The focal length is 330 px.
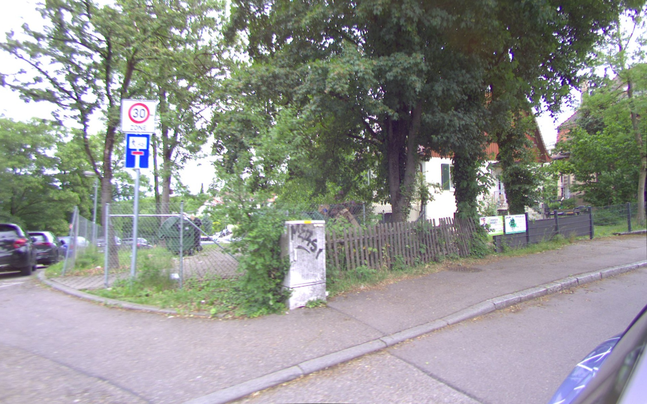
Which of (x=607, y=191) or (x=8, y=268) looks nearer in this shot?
(x=8, y=268)

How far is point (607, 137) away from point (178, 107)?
75.3 feet

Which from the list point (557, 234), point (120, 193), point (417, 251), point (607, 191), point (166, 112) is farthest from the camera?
point (120, 193)

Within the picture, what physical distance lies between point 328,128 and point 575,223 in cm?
881

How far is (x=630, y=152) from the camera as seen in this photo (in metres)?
16.9

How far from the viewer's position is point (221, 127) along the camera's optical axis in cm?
752

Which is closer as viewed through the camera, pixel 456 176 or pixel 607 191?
pixel 456 176

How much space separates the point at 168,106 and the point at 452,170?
7.19 meters

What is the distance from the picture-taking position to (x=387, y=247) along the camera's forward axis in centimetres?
643

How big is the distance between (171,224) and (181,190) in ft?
5.40

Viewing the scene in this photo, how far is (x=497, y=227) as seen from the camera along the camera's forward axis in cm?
885

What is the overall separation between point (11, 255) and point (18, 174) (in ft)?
123

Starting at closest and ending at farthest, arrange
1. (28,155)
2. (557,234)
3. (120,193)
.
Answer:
(557,234), (28,155), (120,193)

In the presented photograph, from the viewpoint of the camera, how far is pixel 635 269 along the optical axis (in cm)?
681

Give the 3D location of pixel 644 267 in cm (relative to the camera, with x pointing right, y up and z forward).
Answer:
(680, -140, 699)

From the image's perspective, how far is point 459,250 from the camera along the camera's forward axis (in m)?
7.69

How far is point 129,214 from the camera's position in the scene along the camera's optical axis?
7665 cm

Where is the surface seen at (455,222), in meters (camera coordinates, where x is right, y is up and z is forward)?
(3.20, -0.55, 7.87)

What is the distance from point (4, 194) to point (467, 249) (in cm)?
4208

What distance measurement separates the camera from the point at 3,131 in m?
35.9

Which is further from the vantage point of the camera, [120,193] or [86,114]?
[120,193]

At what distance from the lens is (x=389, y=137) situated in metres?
8.06

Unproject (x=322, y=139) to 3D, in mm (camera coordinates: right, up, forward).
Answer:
(96, 1721, 10175)
